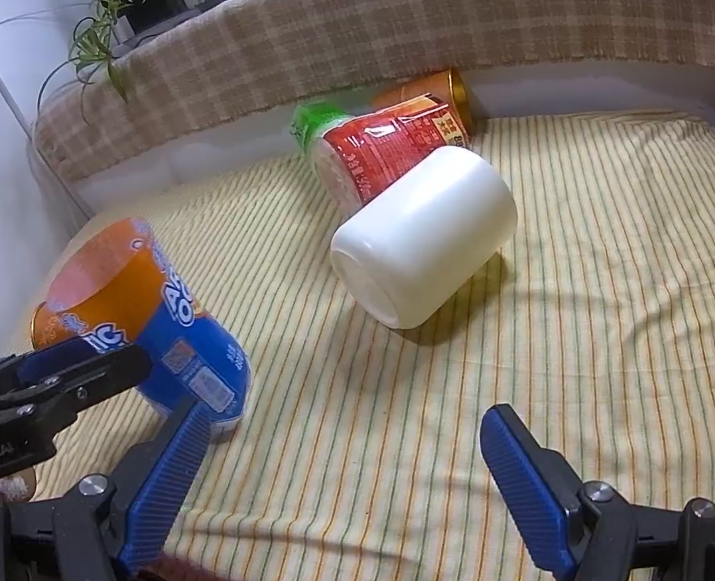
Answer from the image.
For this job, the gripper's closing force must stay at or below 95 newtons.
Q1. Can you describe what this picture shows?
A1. Black gripper parts with blue pads reach over a striped cloth where a white cylindrical container, a red-labelled item and an orange-and-blue container can be seen.

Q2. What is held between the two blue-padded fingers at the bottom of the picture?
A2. Nothing, they are open.

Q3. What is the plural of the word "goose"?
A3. Geese

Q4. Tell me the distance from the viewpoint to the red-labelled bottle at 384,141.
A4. 263 mm.

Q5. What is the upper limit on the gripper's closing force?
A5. The closing force limit is 95 newtons.

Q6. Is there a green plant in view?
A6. Yes, there is a green plant near the top left.

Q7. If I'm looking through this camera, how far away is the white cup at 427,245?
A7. 208 mm.

